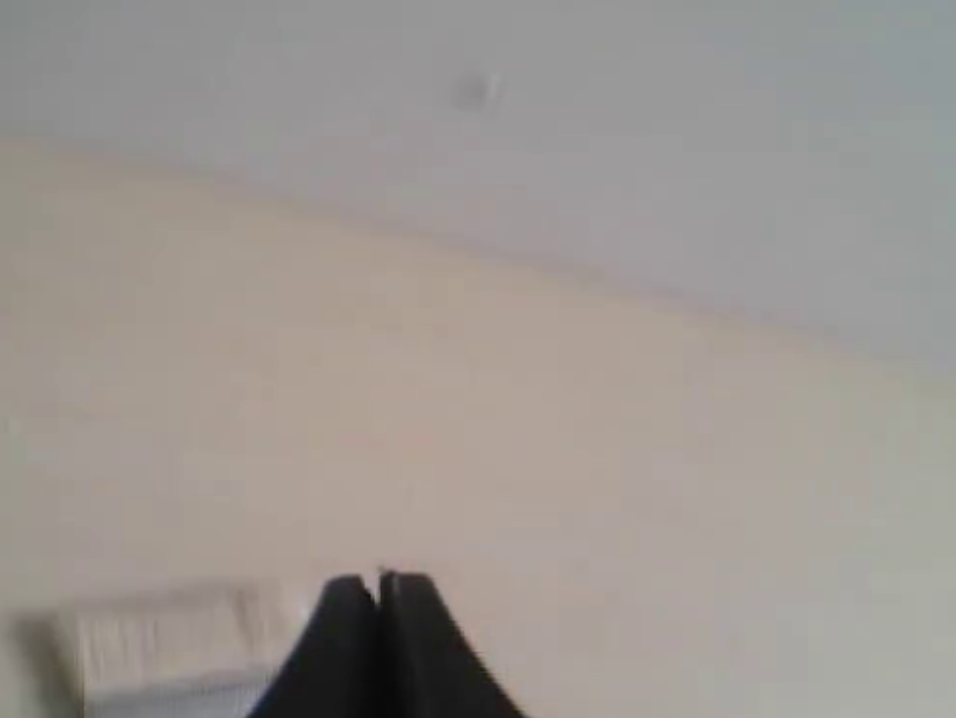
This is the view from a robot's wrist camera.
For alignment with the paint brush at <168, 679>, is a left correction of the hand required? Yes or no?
Yes

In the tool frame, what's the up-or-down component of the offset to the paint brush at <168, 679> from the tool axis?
Down by 16.9 cm

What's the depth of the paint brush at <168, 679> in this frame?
38.1 cm

